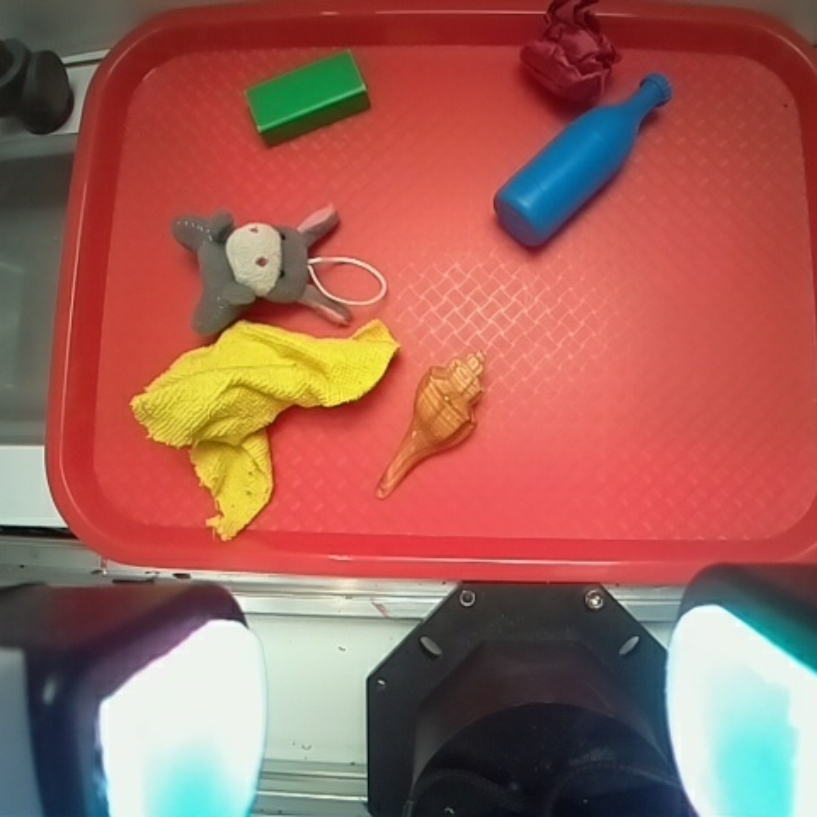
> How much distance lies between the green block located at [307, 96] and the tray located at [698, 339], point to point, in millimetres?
242 mm
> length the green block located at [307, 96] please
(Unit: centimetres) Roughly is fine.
6 cm
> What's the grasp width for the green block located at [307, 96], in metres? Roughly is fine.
0.04 m
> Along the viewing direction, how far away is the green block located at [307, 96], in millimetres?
291 mm
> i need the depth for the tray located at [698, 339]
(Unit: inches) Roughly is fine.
11 in
